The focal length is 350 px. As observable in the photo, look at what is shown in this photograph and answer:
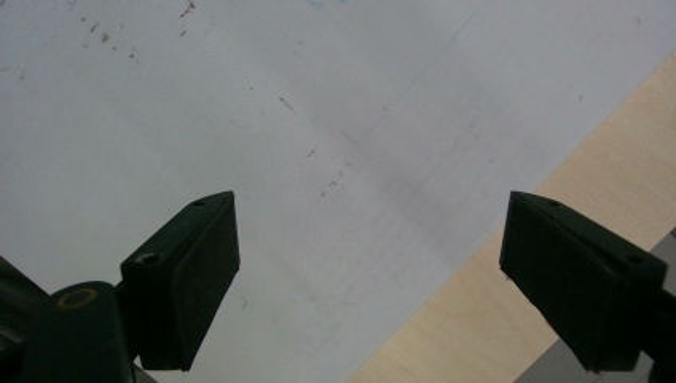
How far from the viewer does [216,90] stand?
25.2 cm

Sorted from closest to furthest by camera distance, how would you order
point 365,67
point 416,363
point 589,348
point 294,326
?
1. point 589,348
2. point 365,67
3. point 294,326
4. point 416,363

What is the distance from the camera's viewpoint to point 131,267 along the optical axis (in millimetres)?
64

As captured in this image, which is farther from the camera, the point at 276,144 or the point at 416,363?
the point at 416,363

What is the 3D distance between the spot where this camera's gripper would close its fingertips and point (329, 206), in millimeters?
151

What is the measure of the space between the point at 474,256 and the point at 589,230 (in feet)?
0.745

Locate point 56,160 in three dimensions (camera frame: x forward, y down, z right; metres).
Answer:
(0.259, -0.023, -0.212)

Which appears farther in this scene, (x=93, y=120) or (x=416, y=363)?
(x=416, y=363)

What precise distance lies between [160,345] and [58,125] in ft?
0.874

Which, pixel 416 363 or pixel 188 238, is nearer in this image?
pixel 188 238

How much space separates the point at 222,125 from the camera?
0.255 m

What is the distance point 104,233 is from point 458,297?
0.289 m

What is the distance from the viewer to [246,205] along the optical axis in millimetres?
262

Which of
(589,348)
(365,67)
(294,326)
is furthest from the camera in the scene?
(294,326)

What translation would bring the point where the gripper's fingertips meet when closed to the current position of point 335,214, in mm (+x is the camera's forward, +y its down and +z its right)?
(151, 11, -10)

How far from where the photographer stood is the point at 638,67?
0.252m

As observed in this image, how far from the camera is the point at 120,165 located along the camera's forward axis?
10.19 inches

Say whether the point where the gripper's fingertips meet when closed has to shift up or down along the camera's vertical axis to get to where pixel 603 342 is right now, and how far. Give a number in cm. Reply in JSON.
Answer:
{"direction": "down", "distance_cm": 2.2}

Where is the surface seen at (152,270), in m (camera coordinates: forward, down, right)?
(0.064, 0.015, -0.034)

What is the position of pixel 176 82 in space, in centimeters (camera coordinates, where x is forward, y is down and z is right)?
(25.1, -7.9, -11.7)

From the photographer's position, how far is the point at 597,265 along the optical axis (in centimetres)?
6.5

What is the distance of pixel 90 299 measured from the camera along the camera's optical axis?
63 mm

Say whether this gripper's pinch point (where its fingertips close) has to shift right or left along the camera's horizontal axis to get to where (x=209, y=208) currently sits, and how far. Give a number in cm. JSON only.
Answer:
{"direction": "left", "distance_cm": 4.1}

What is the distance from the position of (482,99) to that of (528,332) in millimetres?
202

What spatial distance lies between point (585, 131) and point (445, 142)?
0.106m

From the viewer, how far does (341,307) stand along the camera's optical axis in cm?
27.3

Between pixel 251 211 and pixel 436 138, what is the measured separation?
14.9 centimetres
